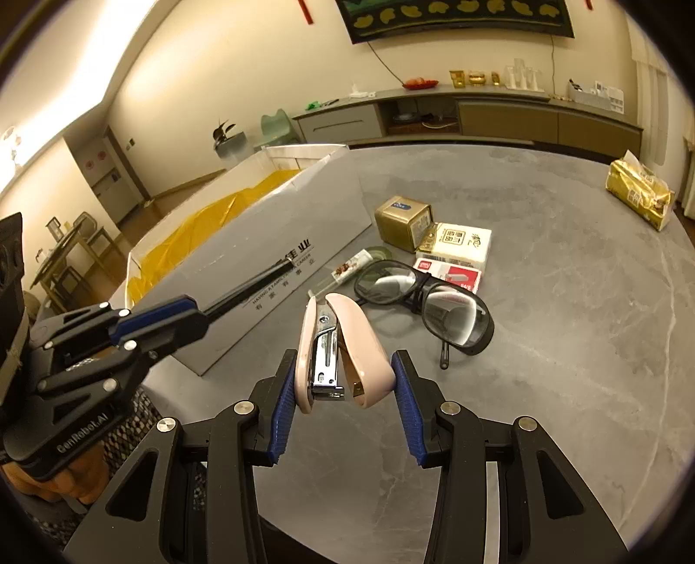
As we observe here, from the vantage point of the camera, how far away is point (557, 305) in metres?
0.199

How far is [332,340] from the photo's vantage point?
0.389 feet

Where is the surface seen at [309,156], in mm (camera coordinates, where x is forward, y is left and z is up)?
(349, 48, 186)

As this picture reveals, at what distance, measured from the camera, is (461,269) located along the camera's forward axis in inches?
9.79

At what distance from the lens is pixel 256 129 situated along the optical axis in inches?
86.07

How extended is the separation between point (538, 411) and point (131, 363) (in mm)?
263

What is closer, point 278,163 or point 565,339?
point 565,339

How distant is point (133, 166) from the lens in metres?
3.662

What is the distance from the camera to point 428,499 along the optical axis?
0.451 feet

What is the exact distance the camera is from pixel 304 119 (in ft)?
5.280

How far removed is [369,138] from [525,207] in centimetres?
151.4

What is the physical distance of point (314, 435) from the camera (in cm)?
19.8

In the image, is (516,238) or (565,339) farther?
(516,238)

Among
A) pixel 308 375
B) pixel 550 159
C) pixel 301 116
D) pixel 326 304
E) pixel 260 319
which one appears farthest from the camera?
pixel 301 116

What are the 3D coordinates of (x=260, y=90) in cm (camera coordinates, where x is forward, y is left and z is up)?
(182.2, 73.9, 173.9)

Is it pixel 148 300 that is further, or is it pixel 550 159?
pixel 550 159

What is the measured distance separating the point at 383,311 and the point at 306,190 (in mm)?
152

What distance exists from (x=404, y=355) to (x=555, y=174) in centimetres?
47.2

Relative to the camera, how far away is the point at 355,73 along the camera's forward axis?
1461 mm

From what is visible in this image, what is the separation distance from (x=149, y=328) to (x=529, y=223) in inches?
15.51

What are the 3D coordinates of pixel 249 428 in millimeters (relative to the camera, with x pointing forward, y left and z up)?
(71, 29, -44)

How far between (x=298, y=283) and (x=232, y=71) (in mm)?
2620

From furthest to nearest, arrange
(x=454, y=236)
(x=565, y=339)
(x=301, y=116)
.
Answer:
(x=301, y=116) > (x=454, y=236) > (x=565, y=339)
